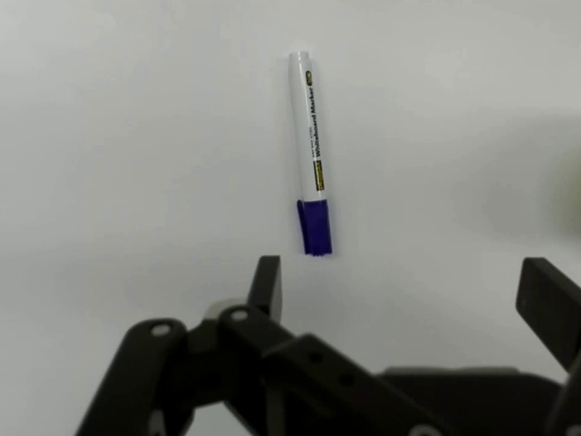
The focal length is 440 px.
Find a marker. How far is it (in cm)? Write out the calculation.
Location: (313, 203)
Edges: (298, 51), (317, 254)
Size in the image = √((317 − 298)² + (254 − 51)²) = 204 px
Real size ≈ 13.0 cm
Depth = focal length × real size / size in the image = 440 × 13.0 / 204 = 28.0 cm
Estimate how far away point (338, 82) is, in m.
0.284
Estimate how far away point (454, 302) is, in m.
0.310
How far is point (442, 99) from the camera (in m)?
0.288
